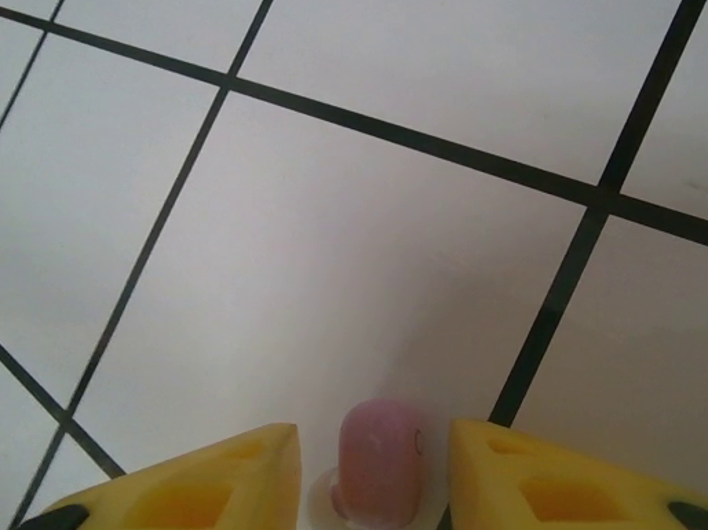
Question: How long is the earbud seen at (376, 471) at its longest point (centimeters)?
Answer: 2.1 centimetres.

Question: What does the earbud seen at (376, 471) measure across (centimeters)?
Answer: 1.5 centimetres.

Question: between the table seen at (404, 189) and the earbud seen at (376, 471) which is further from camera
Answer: The table.

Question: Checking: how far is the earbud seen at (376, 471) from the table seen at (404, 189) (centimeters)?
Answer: 5.5 centimetres.

